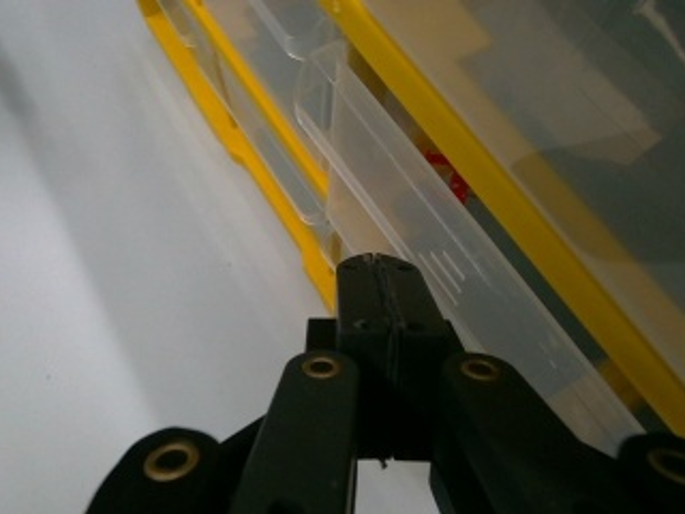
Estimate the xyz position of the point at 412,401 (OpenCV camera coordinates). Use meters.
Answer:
(0.012, 0.025, 0.081)

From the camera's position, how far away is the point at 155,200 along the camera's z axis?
0.318 m

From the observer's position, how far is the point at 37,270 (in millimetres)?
296

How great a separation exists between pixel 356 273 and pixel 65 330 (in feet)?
0.808

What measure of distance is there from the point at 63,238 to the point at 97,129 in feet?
0.291

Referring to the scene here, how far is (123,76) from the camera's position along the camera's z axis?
1.170ft

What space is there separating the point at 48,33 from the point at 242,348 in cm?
31.1

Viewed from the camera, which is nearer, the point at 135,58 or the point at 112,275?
the point at 112,275

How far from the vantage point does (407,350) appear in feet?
0.262

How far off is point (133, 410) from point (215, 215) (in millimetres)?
132

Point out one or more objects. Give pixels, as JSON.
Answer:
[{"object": "clear drawer", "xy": [407, 210]}]

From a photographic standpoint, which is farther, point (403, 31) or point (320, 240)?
point (320, 240)

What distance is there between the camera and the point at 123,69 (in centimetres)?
35.9

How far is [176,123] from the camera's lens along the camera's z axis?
1.122 ft

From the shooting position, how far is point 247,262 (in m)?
0.303

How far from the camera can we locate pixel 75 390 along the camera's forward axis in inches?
10.62

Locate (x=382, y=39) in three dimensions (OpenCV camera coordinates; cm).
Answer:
(0.8, -4.4, 9.5)

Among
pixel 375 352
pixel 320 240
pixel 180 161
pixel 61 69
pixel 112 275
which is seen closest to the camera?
pixel 375 352
